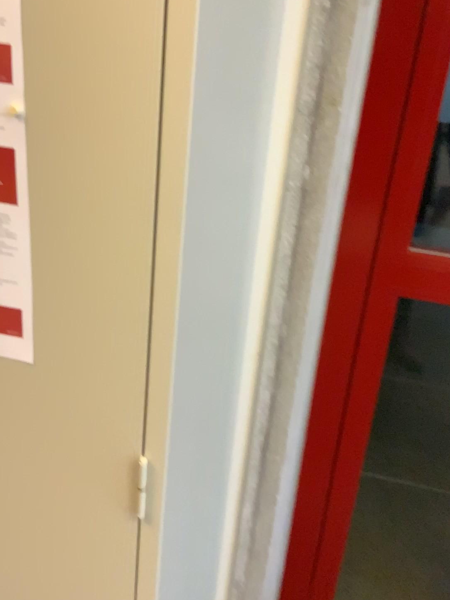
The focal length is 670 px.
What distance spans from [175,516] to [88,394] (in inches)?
10.2

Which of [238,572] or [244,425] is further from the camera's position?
[238,572]

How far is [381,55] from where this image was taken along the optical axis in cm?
113

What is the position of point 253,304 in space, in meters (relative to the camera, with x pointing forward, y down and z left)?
(1.27, 0.01, -0.05)

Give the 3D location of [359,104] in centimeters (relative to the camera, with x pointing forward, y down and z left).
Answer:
(115, -34, -24)

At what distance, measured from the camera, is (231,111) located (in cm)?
77

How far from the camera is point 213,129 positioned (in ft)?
2.50

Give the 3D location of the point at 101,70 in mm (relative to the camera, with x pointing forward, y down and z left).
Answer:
(643, -225, 122)

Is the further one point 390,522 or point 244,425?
point 390,522

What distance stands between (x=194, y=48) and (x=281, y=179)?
22.4 inches

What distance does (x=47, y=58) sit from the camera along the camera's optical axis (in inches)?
25.6

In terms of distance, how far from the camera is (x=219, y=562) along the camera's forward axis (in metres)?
1.56

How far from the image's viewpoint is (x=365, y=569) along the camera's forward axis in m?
2.03

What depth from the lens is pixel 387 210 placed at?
122 cm

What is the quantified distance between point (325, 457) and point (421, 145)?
0.69 m

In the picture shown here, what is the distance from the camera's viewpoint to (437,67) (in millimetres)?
1103

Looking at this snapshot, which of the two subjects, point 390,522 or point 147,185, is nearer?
point 147,185

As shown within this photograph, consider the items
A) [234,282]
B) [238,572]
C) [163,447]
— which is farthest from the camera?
[238,572]

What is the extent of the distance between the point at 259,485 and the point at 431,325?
2267mm

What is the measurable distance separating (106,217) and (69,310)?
13 centimetres

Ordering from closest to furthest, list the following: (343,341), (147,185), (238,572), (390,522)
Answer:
(147,185), (343,341), (238,572), (390,522)

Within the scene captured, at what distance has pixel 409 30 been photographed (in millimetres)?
1100

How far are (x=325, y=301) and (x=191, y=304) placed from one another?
1.86 feet
